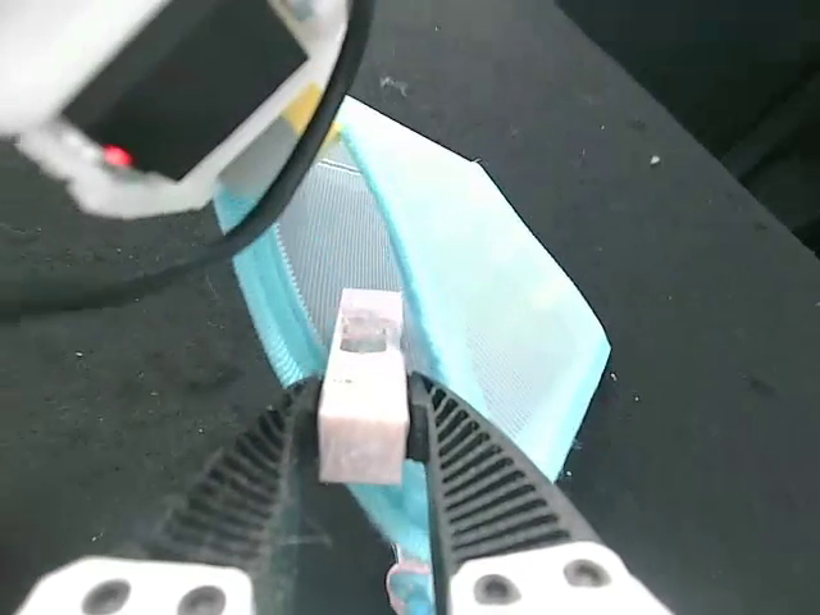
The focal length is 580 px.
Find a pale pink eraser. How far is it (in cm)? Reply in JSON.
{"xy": [363, 402], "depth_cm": 12.0}
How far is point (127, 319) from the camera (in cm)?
23.9
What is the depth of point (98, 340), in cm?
23.3
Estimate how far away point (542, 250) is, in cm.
30.8
